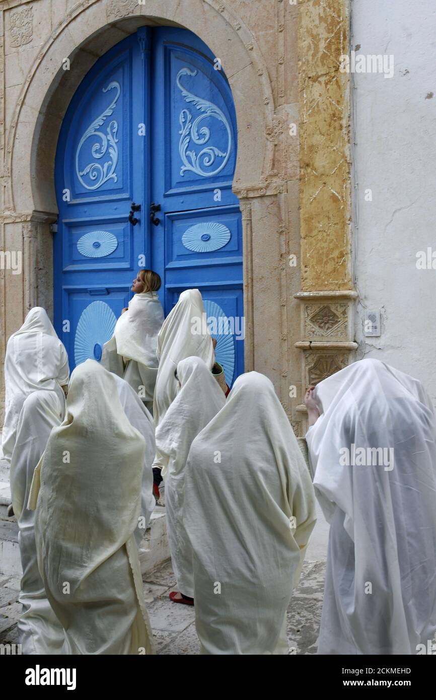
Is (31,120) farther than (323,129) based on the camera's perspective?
Yes

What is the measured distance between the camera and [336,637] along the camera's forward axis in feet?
8.57

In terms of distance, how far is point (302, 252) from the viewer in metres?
4.65

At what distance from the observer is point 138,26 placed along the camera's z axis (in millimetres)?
5828

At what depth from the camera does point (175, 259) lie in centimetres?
572

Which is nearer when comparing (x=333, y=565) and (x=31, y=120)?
(x=333, y=565)

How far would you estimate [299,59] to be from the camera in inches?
183

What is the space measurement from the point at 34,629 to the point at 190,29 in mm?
4551

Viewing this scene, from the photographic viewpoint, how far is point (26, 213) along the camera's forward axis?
6238mm

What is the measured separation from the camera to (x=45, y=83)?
20.1 ft

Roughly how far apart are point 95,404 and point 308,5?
11.6 ft

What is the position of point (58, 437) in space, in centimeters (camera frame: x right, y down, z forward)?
(-60, 33, 248)

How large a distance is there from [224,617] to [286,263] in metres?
2.94

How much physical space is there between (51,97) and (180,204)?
1752mm

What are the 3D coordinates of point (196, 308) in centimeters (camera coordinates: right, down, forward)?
(-16, -30, 487)

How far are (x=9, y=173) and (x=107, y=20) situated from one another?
5.60 ft

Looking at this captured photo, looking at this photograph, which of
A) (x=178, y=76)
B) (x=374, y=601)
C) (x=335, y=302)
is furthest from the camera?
(x=178, y=76)

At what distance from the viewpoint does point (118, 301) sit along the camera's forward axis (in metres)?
6.03

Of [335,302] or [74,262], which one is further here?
[74,262]

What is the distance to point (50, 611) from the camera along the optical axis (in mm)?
3010

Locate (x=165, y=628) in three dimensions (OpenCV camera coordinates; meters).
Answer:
(-0.26, 1.37, 3.24)

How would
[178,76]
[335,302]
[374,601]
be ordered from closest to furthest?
[374,601], [335,302], [178,76]

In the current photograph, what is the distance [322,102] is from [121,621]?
11.8 ft
